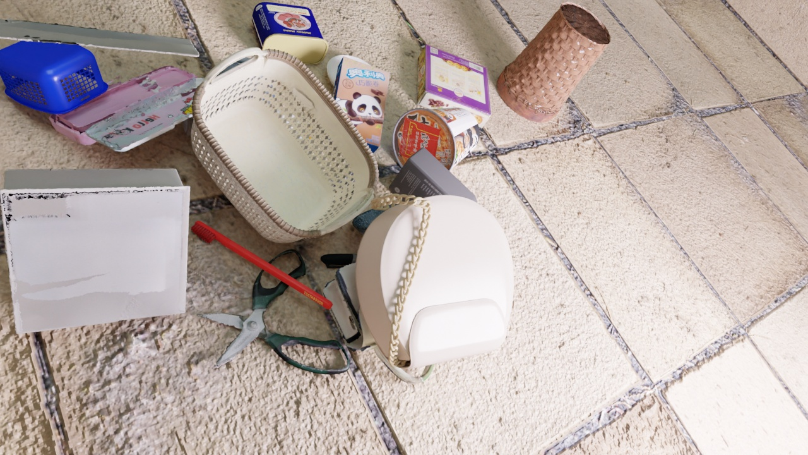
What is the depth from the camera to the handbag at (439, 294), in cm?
73.6
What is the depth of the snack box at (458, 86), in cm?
115.0
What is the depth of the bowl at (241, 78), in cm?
88.9
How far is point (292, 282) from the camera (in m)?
0.75
